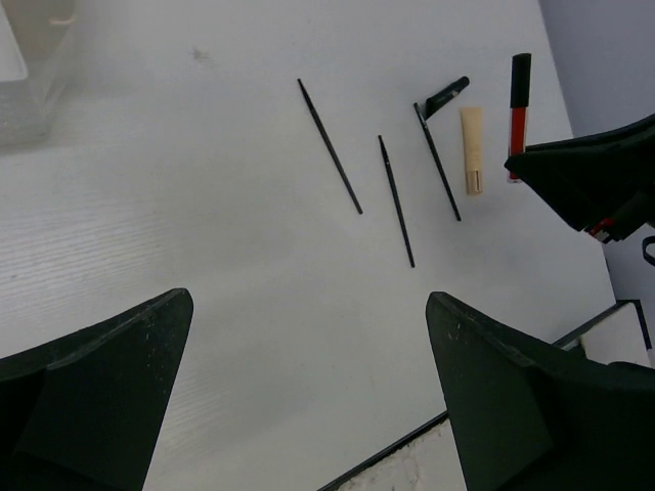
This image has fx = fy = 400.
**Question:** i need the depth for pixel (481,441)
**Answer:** 10.0cm

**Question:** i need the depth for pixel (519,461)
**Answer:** 8.0cm

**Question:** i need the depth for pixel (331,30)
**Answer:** 45.8cm

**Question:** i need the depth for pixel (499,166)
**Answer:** 57.5cm

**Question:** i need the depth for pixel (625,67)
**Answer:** 64.9cm

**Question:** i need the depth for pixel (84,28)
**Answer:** 33.4cm

